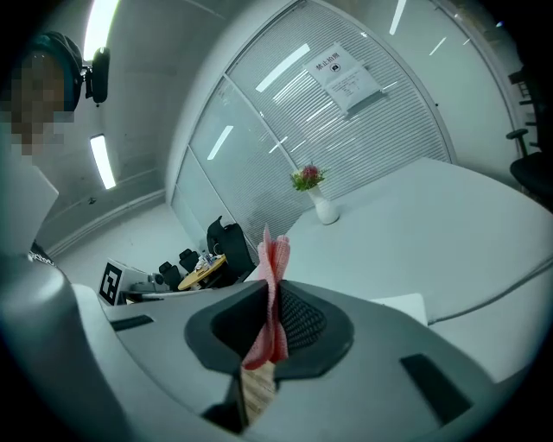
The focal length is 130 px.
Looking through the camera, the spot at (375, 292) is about 0.20 m away.
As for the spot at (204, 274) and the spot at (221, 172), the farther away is the spot at (221, 172).
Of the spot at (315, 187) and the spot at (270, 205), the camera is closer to the spot at (315, 187).
